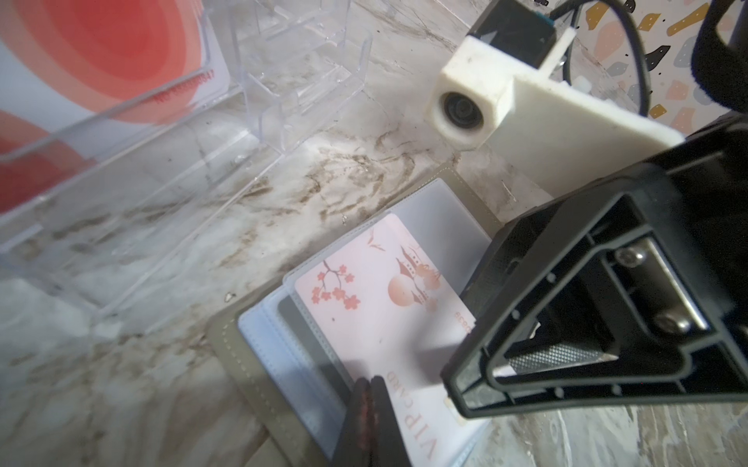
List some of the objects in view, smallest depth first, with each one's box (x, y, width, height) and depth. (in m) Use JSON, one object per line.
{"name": "beige card holder", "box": [207, 164, 294, 303], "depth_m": 0.090}
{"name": "pink VIP card", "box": [294, 214, 190, 252], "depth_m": 0.104}

